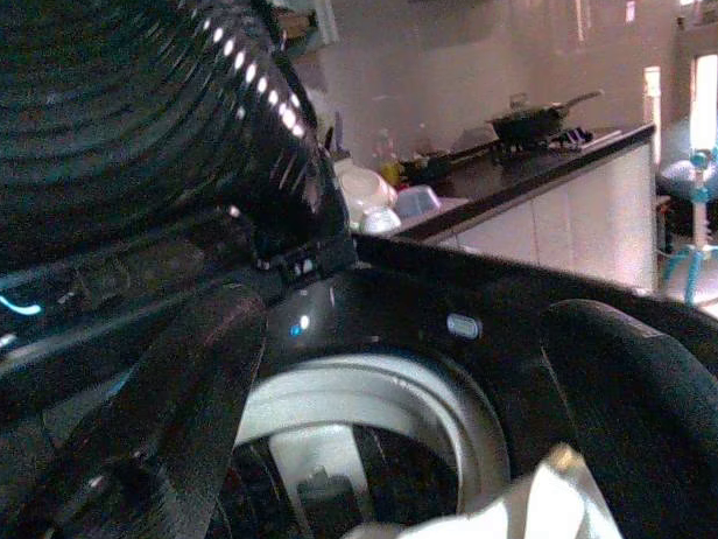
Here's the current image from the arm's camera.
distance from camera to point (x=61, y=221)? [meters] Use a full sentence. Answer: The distance from the camera to point (x=61, y=221) is 0.360 m.
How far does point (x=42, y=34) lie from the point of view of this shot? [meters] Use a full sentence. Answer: The distance from the camera to point (x=42, y=34) is 0.326 m.
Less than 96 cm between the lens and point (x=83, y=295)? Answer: Yep
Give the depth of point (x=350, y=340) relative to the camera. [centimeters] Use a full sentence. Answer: Along the camera's viewing axis, point (x=350, y=340) is 53.4 cm out.
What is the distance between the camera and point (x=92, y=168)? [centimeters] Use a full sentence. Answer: Relative to the camera, point (x=92, y=168) sits at a depth of 35.1 cm.
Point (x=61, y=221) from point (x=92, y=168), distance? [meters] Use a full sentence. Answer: Point (x=61, y=221) and point (x=92, y=168) are 0.048 m apart.
